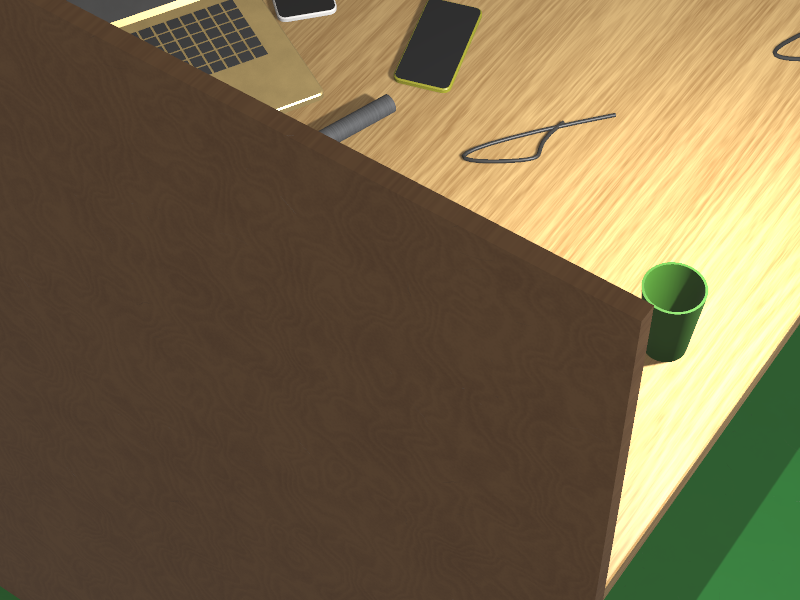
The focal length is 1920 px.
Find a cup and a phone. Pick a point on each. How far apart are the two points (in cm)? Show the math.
Cup: pixel (673, 308), depth ≈ 213.3 cm
Phone: pixel (438, 45), depth ≈ 242.4 cm
Offset across the image ≈ 41.8 cm
Depth offset = 242.4 - 213.3 = 29.1 cm
Straight-line distance = √(offset across the image² + depth offset²) = √(41.8² + 29.1²) = 50.9 cm
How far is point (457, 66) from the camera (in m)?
2.401
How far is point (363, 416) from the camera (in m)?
1.918
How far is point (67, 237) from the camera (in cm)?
204.0
